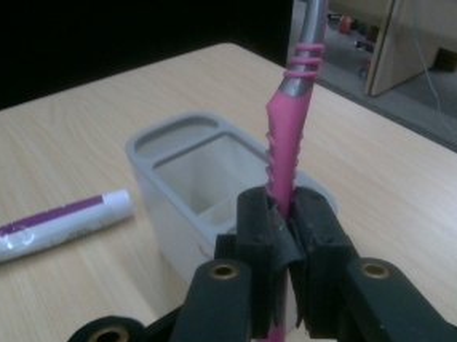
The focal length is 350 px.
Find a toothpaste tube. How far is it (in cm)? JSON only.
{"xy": [19, 235], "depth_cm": 29.9}
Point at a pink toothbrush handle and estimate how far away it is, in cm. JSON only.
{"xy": [280, 151], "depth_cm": 9.2}
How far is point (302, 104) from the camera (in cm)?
8.8
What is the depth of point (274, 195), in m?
0.097
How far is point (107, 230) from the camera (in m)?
0.333
